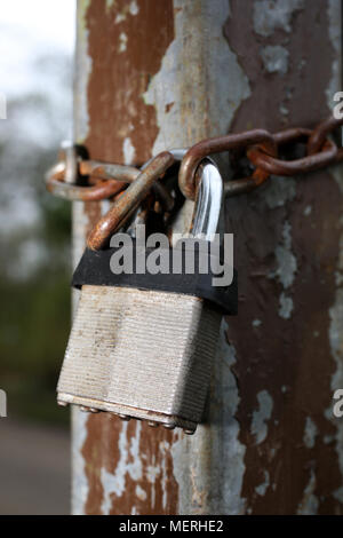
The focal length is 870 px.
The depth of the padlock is 24.6 cm.
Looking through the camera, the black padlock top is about 24.5 cm away.
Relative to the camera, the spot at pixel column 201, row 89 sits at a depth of 27.0 cm.
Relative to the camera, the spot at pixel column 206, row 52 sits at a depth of 26.9 cm.
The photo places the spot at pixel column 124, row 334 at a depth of 24.9 cm.
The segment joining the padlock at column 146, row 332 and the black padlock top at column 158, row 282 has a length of 1.5 cm.
